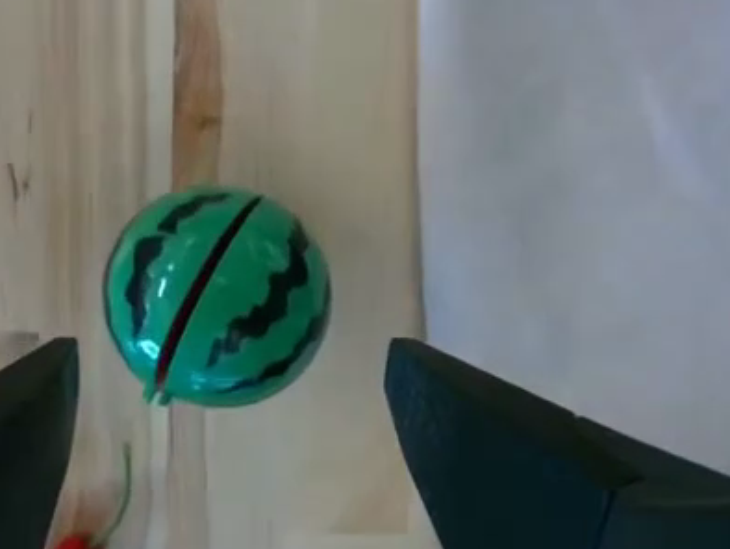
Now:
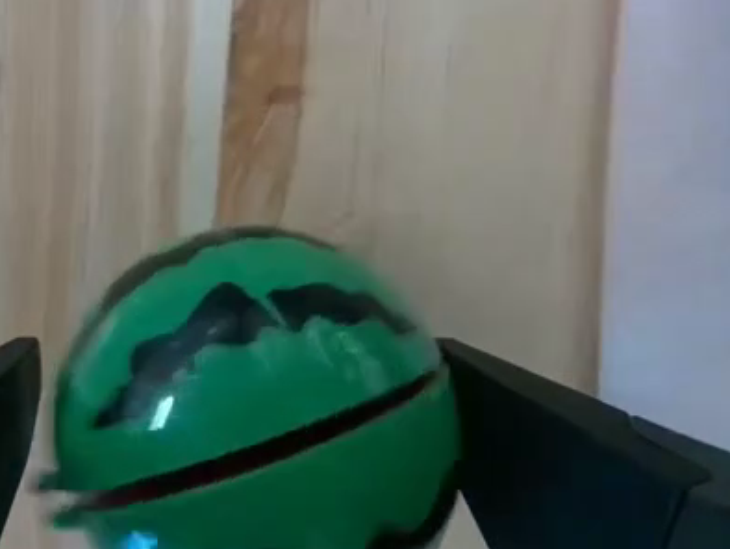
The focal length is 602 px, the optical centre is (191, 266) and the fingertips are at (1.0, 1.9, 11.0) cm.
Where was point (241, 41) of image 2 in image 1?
[180, 90]
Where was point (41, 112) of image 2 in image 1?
[59, 141]
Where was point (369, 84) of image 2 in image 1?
[263, 113]
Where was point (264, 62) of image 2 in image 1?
[195, 103]
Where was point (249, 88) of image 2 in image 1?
[187, 118]
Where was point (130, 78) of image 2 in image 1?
[112, 115]
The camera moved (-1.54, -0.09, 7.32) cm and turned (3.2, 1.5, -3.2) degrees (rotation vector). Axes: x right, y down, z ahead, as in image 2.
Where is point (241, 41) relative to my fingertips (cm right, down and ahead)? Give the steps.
In image 1: (180, 90)
Lens distortion: small
Corrected for the turn = (180, 90) rotated by (-3.2, -1.5, 3.2) degrees = (173, 125)
Disparity in y = 125 - 41 = 84 px
Pixels from centre = 125 - 266 = -141 px
Depth = (focal length * move down - pixels from centre * move ahead) / disparity = (602 * (-0.09) - (-141) * 7.32) / 84 = (-54.18 - (-1032.12)) / 84 = 977.94 / 84 = 11.6 cm
Right of the camera = (x - centre x) * depth / focal length = (241 - 191) * 11.6 / 602 = 1.0 cm
Down from the camera = (y - centre y) * depth / focal length = (41 - 266) * 11.6 / 602 = -4.3 cm
Offset = (right, down, depth) - fingertips = (1.0, -4.3, 11.6) - (1.0, 1.9, 11.0) = (0.0, -6.2, 0.6) cm
Between the fingers? no
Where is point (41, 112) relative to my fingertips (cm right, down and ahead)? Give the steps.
In image 1: (59, 141)
Lens distortion: small
Corrected for the turn = (59, 141) rotated by (-3.2, -1.5, 3.2) degrees = (50, 168)
Disparity in y = 168 - 112 = 56 px
Pixels from centre = 168 - 266 = -98 px
Depth = (focal length * move down - pixels from centre * move ahead) / disparity = (602 * (-0.09) - (-98) * 7.32) / 56 = (-54.18 - (-717.36)) / 56 = 663.18 / 56 = 11.8 cm
Right of the camera = (x - centre x) * depth / focal length = (41 - 191) * 11.8 / 602 = -2.9 cm
Down from the camera = (y - centre y) * depth / focal length = (112 - 266) * 11.8 / 602 = -3.0 cm
Offset = (right, down, depth) - fingertips = (-2.9, -3.0, 11.8) - (1.0, 1.9, 11.0) = (-3.9, -4.9, 0.8) cm
Between the fingers? no
